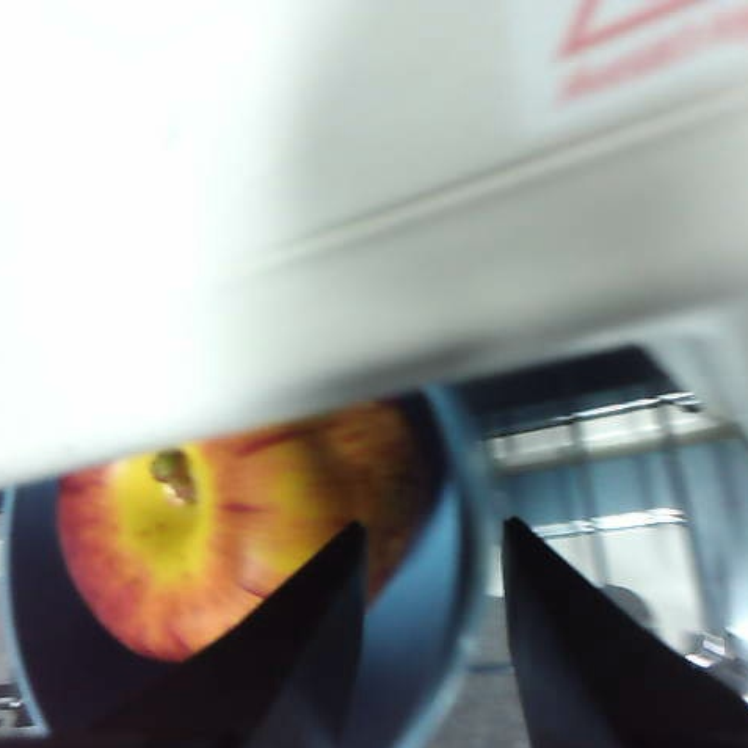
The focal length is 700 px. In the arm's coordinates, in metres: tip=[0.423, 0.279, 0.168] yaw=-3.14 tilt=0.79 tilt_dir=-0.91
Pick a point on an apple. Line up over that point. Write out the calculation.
Apple: at (215, 532)
Going straight down, the gripper lands at: (472, 543)
Offset right in the image: about -0.038 m
Offset up in the image: about 0.002 m
Image right, in the arm's axes = (cos(yaw), sin(yaw)) = (cos(-3.14), sin(-3.14)) = (-1.000, -0.002)
Image up, in the arm's axes = (-sin(yaw), cos(yaw)) = (0.002, -1.000)
Move = offset right * image right + offset up * image up = -0.038 * (-1.000, -0.002) + 0.002 * (0.002, -1.000) = (0.038, -0.002) m
New position = tip + move = (0.423, 0.279) + (0.038, -0.002) = (0.461, 0.277) m
Distance to move = sqrt(0.038^2 + (-0.002)^2) = 0.038 m
Lined up before moving (within 0.02 m)? 0.038 >= 0.02, so no
